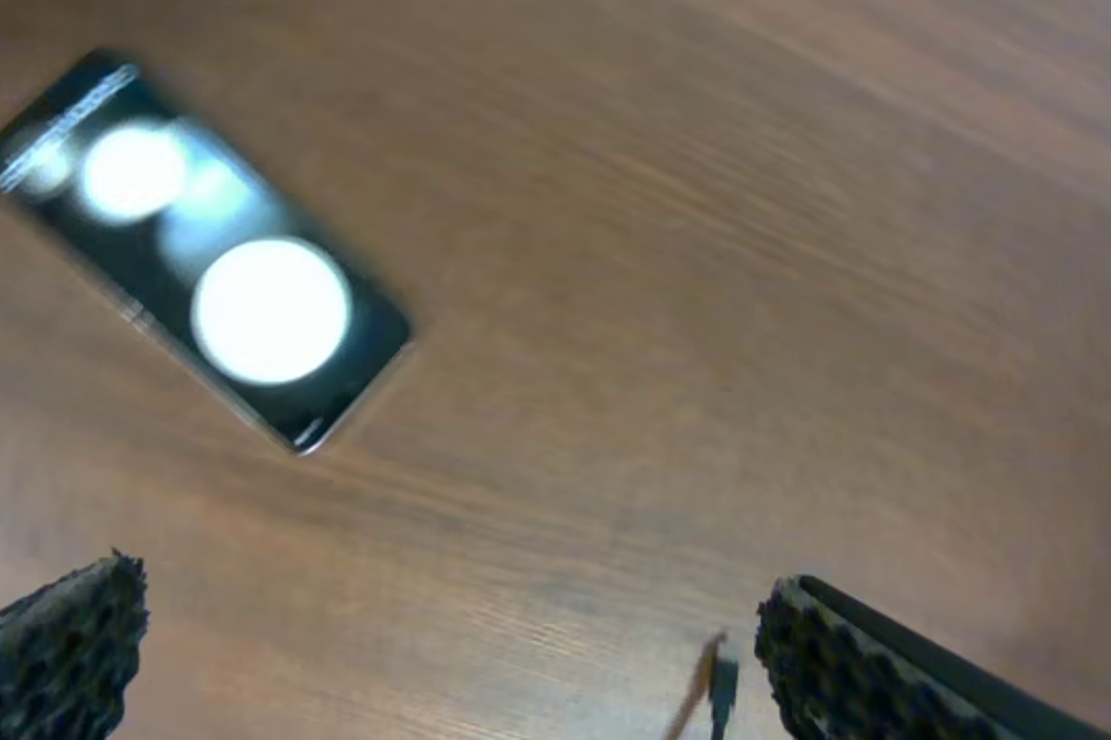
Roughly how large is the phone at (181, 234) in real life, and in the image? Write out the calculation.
Actual span ≈ 16.8 cm
Opposite edges: (31, 103), (364, 393)
Apparent span = sqrt((364 - 31)^2 + (393 - 103)^2) = 442 px
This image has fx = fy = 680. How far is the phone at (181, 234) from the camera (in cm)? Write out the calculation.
Distance = focal length * actual span / apparent span = 680 * 16.8 / 442 = 25.8 cm
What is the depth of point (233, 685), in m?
0.254
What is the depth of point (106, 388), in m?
0.254
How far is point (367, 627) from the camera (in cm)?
26.5
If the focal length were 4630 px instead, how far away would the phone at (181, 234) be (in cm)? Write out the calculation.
Distance = focal length * actual span / apparent span = 4630 * 16.8 / 442 = 176.0 cm
